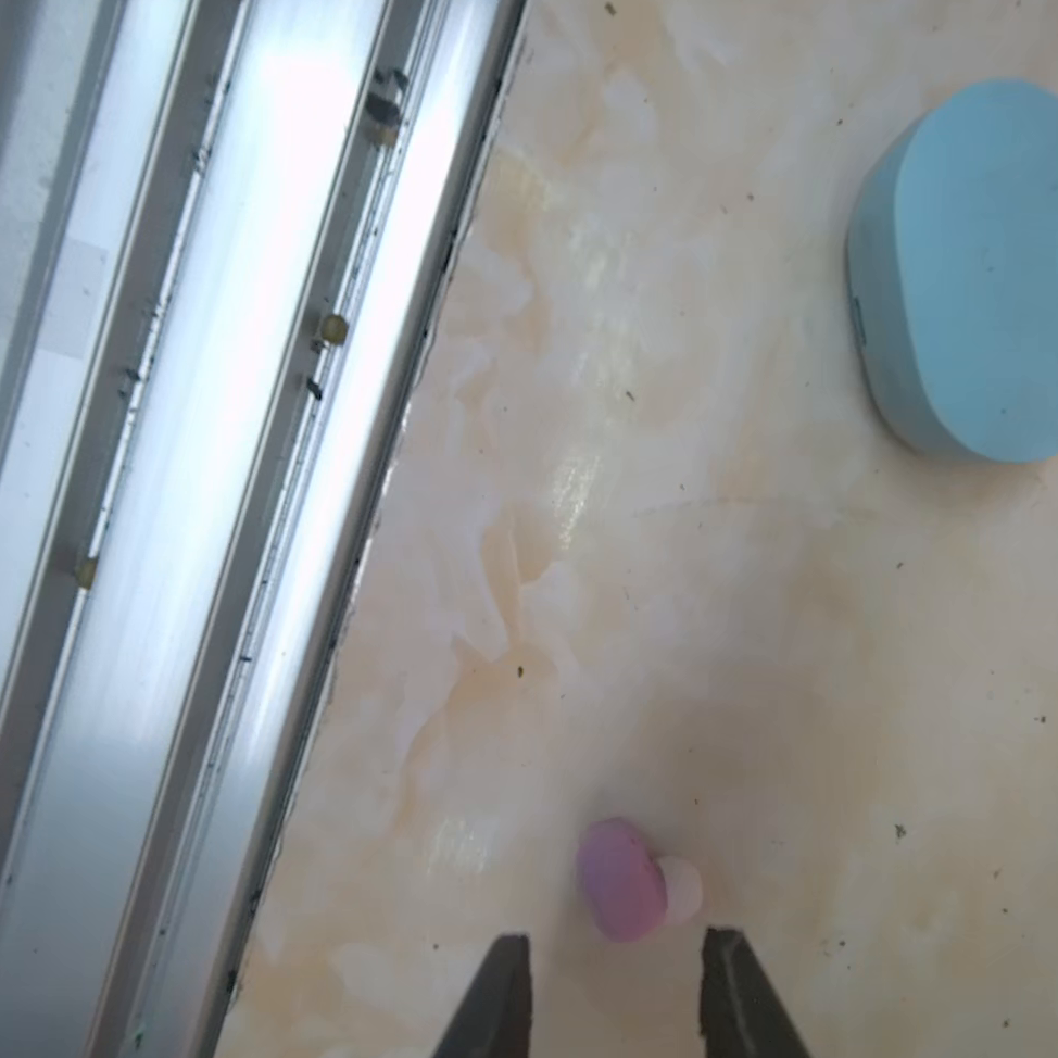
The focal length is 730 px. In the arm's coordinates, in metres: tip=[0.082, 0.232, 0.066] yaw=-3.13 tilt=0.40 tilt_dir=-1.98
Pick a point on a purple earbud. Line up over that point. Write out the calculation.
Purple earbud: pixel (621, 881)
Going straight down, the gripper lands at: (568, 803)
Gap right in the image ~ 0.009 m
Gap up in the image ~ -0.010 m
Image right, in the arm's axes = (cos(yaw), sin(yaw)) = (cos(-3.13), sin(-3.13)) = (-1.000, -0.012)
Image up, in the arm's axes = (-sin(yaw), cos(yaw)) = (0.012, -1.000)
Move = gap right * image right + gap up * image up = 0.009 * (-1.000, -0.012) + (-0.010) * (0.012, -1.000) = (-0.009, 0.010) m
New position = tip + move = (0.082, 0.232) + (-0.009, 0.010) = (0.073, 0.242) m
Distance to move = sqrt((-0.009)**2 + 0.010**2) = 0.013 m
Lined up before the move (within 0.02 m)? 0.013 < 0.02, so yes
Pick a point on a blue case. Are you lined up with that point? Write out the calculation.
Blue case: pixel (987, 267)
Going straight down, the gripper lands at: (568, 803)
Gap right in the image ~ 0.066 m
Gap up in the image ~ 0.093 m
Image right, in the arm's axes = (cos(yaw), sin(yaw)) = (cos(-3.13), sin(-3.13)) = (-1.000, -0.012)
Image up, in the arm's axes = (-sin(yaw), cos(yaw)) = (0.012, -1.000)
Move = gap right * image right + gap up * image up = 0.066 * (-1.000, -0.012) + 0.093 * (0.012, -1.000) = (-0.065, -0.094) m
New position = tip + move = (0.082, 0.232) + (-0.065, -0.094) = (0.017, 0.138) m
Distance to move = sqrt((-0.065)**2 + (-0.094)**2) = 0.114 m
Lined up (within 0.02 m)? 0.114 >= 0.02, so no
